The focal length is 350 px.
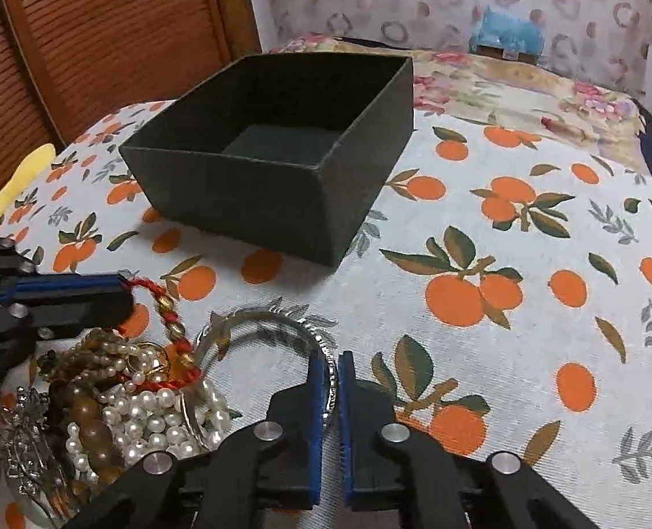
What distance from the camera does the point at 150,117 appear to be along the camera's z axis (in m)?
0.332

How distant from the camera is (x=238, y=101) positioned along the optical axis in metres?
0.238

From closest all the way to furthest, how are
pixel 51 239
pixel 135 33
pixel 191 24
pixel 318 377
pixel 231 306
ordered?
1. pixel 318 377
2. pixel 231 306
3. pixel 51 239
4. pixel 135 33
5. pixel 191 24

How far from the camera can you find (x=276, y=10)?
1799 millimetres

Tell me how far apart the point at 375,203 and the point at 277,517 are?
0.156m

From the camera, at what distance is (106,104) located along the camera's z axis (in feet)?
2.575

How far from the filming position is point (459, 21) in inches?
57.40

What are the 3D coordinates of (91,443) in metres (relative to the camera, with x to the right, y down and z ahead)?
(-0.083, 0.062, 0.092)

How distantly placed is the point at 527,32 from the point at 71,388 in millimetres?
2031

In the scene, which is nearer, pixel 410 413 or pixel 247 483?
pixel 247 483

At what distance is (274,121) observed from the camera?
0.839 ft

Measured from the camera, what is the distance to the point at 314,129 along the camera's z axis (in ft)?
0.801

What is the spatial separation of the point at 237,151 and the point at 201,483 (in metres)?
0.223

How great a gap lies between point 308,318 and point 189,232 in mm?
95

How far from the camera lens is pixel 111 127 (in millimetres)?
347

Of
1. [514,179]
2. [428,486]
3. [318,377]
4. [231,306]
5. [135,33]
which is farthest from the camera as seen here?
[135,33]

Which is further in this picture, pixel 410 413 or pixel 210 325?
pixel 210 325

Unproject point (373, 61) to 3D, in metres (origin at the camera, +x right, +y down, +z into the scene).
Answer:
(0.029, -0.126, 0.193)

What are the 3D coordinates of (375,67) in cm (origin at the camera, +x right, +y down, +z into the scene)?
(3.0, -12.3, 19.4)

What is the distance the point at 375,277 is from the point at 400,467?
9.6cm

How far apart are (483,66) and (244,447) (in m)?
1.289

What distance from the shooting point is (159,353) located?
135 millimetres

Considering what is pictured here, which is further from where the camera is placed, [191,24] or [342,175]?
[191,24]
